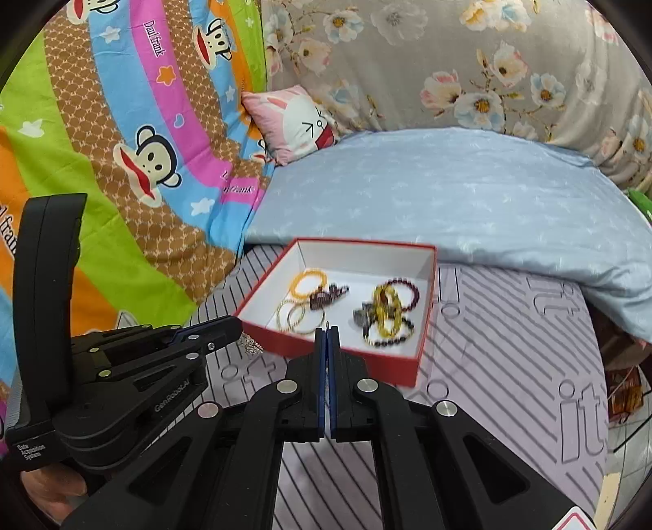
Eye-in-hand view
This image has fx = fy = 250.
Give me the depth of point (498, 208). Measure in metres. approx. 0.419 m
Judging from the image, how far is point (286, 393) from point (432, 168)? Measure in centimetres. approx. 70.7 cm
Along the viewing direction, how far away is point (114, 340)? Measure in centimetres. approx. 11.2 cm
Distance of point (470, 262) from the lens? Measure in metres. approx. 0.361 m
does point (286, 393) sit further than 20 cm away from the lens no
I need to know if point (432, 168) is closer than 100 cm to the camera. yes
